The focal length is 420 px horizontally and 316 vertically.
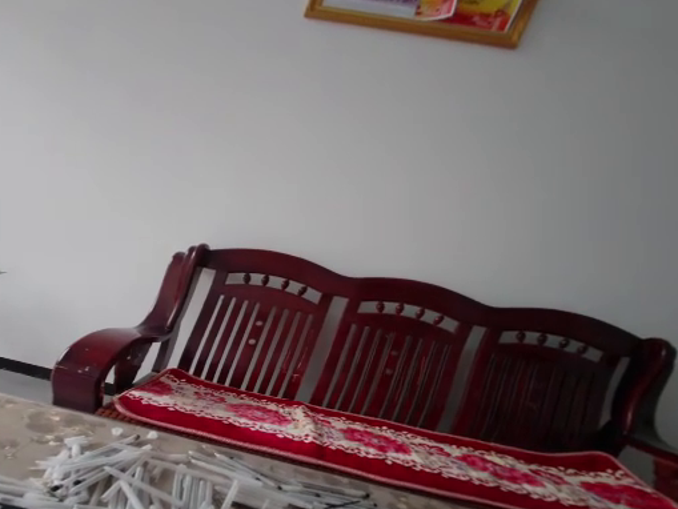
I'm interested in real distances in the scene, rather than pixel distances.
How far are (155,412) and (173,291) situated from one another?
2.119 ft

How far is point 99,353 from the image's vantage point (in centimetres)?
88.9

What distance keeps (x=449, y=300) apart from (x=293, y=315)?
21.88 inches

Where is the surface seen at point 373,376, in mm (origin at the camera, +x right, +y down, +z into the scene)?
(127, 565, 1452)

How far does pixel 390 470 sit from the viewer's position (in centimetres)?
91.0

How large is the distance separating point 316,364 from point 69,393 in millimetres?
816

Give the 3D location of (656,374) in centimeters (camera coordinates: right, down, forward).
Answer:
(106.5, 56.4, 160.4)

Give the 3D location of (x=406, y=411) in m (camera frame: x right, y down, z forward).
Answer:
(0.244, 0.722, 1.426)

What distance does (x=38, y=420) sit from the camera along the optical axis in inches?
21.16

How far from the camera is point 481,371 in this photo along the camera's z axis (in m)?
1.547

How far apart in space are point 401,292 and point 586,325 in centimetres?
67.2

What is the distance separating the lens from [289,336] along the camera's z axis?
1.448 m

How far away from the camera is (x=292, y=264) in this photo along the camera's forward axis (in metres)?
1.556

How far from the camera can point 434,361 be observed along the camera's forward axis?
1520 mm

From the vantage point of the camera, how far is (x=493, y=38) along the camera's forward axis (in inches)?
63.31

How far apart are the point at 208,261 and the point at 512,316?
110.8 cm

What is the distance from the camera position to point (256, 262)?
4.999 ft
